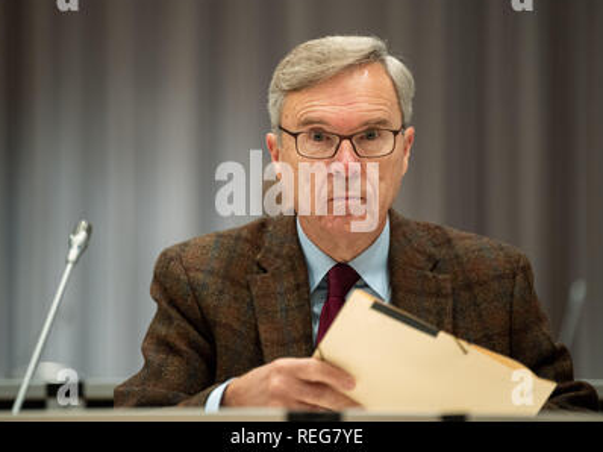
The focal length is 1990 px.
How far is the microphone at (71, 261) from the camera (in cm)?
194.6
